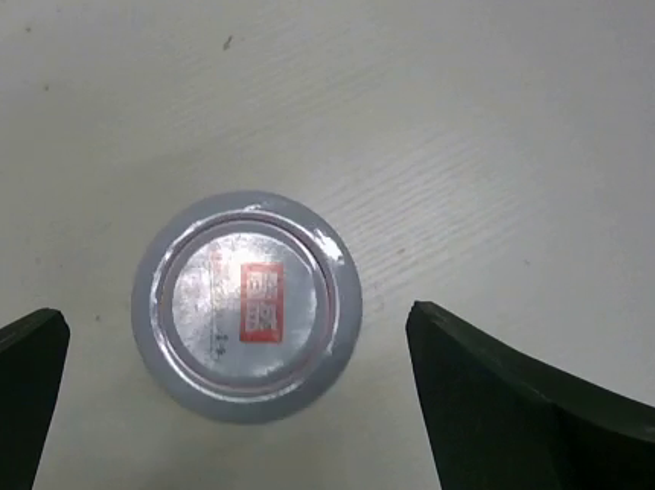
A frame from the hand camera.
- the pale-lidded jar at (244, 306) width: 6.0 centimeters
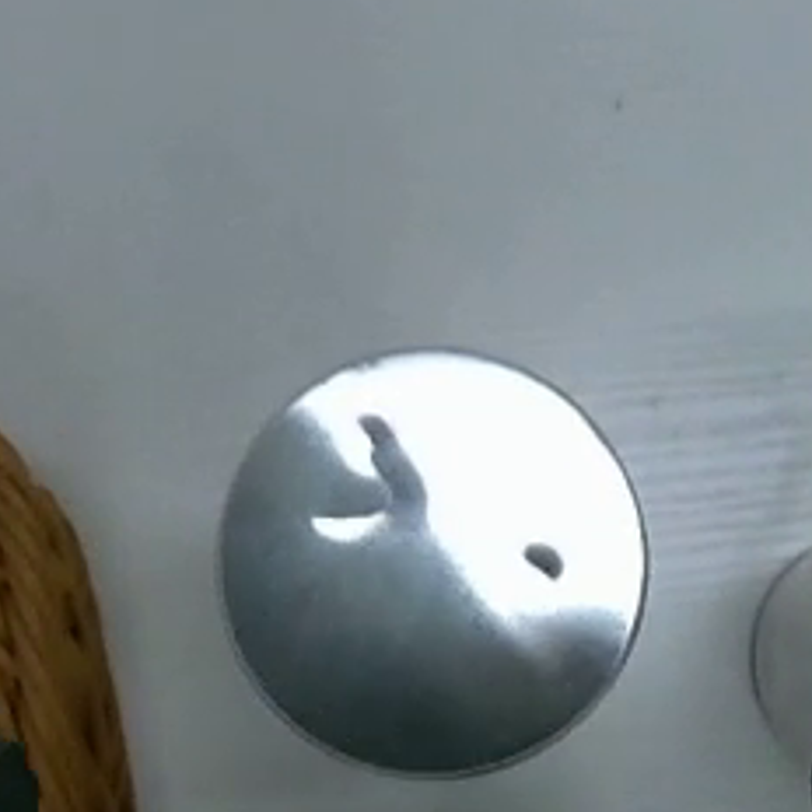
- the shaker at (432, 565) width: 5.8 centimeters
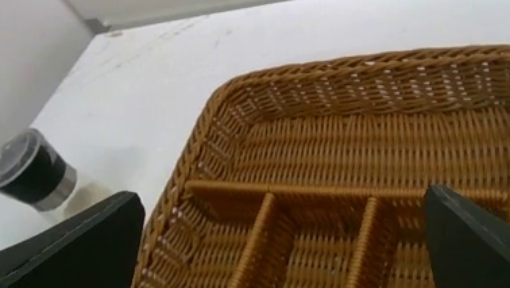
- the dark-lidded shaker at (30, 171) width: 7.1 centimeters
